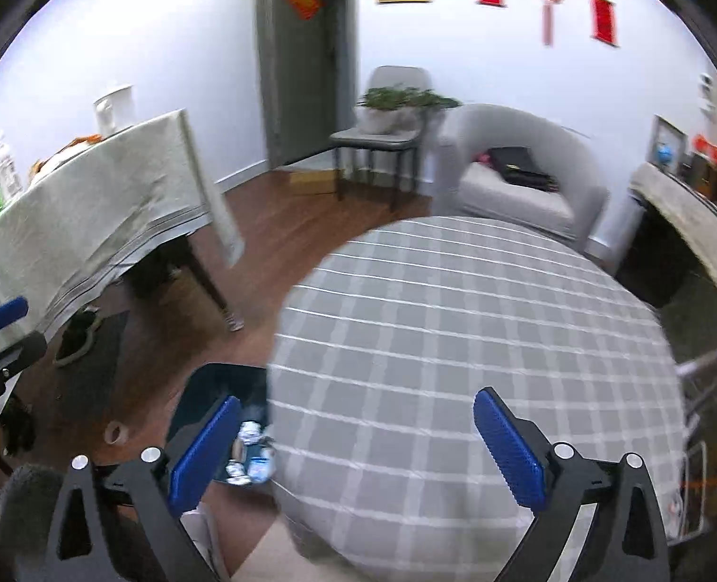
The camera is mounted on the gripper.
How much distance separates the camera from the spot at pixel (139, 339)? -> The camera is 89.8 cm from the spot at pixel (139, 339).
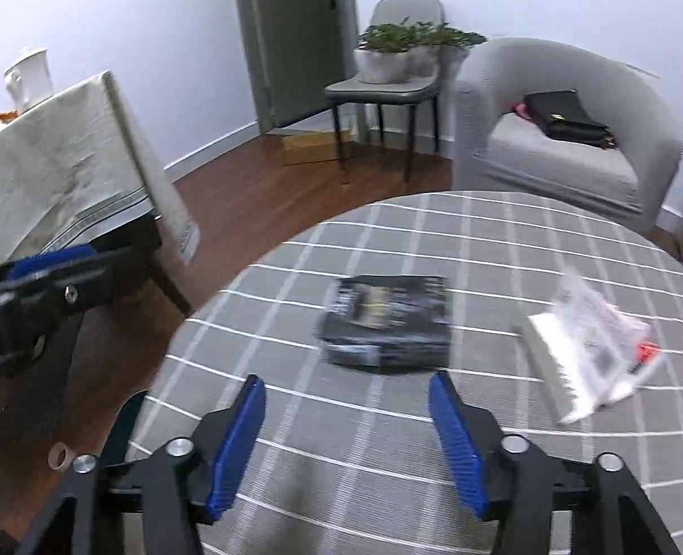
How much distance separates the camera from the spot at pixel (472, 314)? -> The camera is 21.1 cm from the spot at pixel (472, 314).
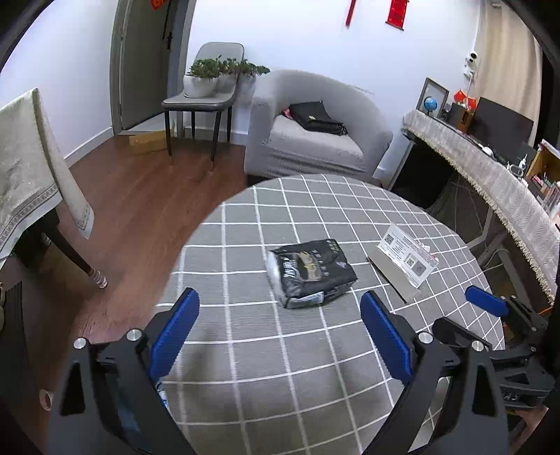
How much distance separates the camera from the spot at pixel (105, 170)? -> The camera is 111.8 cm from the spot at pixel (105, 170).
